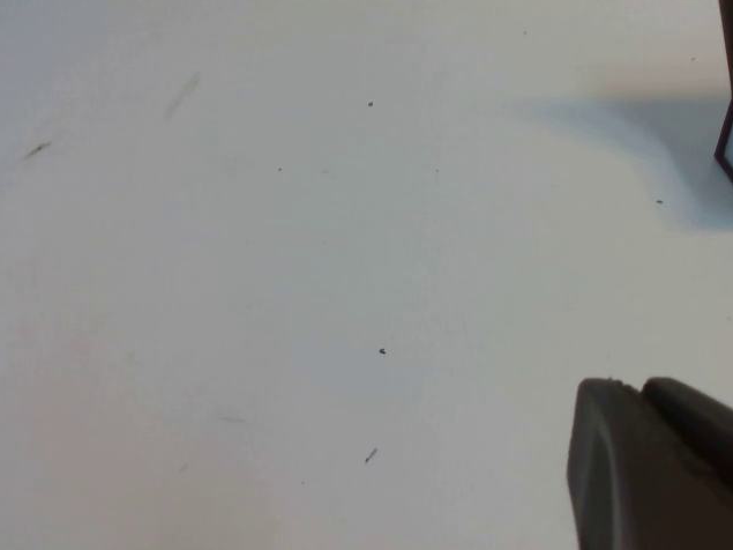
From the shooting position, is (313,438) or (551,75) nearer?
(313,438)

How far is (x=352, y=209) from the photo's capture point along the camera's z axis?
0.337m

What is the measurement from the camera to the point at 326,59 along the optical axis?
1.441 feet

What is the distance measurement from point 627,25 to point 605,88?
0.075 metres

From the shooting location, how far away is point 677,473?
0.078 m

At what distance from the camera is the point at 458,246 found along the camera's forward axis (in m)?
0.311

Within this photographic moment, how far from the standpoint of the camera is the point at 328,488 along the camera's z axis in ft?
0.771

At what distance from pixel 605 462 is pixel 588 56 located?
37.9 cm

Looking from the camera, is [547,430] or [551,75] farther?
[551,75]

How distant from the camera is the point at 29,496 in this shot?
24.7cm

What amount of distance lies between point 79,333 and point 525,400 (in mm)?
188

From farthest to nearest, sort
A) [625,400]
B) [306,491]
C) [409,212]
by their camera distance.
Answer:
[409,212]
[306,491]
[625,400]

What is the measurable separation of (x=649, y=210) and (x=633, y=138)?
0.056 meters

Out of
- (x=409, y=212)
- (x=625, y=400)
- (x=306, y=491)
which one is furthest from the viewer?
(x=409, y=212)

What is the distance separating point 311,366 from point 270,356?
0.059 feet

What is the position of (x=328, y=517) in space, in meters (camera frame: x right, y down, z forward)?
(-0.012, 0.079, 0.228)

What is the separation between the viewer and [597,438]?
0.088m

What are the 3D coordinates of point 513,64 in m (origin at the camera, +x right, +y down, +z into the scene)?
(0.086, -0.124, 0.415)

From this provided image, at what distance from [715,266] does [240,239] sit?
8.11 inches

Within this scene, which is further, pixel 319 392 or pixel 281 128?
pixel 281 128

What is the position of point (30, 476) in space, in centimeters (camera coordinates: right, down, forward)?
(-12.1, 7.3, 25.2)

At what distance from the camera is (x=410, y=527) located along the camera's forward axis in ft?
0.728

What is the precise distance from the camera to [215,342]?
0.943ft
